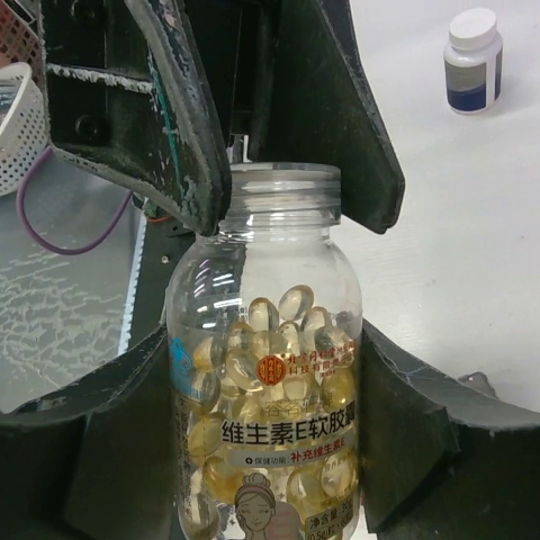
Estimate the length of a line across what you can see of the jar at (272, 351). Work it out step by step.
True size ≈ 4.3 cm
Edge pixels: (170, 351), (358, 351)
Apparent size = 358 − 170 = 188 px
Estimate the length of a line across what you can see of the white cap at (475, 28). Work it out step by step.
True size ≈ 3.9 cm
Edge pixels: (449, 28), (496, 28)
Apparent size = 496 − 449 = 47 px
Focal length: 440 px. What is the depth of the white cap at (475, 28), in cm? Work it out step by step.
Distance from the camera = focal length × true size / apparent size = 440 × 3.9 / 47 = 36.5 cm
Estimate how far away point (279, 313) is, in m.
0.091
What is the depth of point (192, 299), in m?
0.096
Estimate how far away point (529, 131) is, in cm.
41.2
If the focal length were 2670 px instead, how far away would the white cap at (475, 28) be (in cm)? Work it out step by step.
Distance from the camera = focal length × true size / apparent size = 2670 × 3.9 / 47 = 221.6 cm
